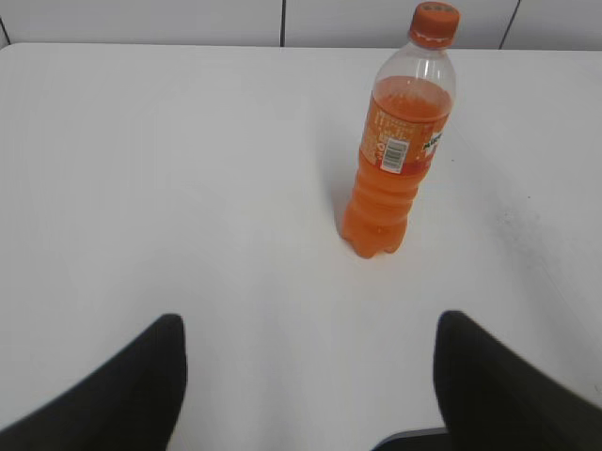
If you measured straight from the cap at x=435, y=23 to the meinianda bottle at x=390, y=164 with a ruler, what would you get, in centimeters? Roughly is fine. Approximately 9 cm.
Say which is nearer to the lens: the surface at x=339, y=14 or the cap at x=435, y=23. It's the cap at x=435, y=23.
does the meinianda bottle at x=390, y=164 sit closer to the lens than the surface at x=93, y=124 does Yep.
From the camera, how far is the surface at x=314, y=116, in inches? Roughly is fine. That's 20 in.
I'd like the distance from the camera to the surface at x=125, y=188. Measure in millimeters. The camera is 405 mm from the surface at x=125, y=188.
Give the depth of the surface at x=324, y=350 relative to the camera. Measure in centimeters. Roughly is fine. 32 cm.
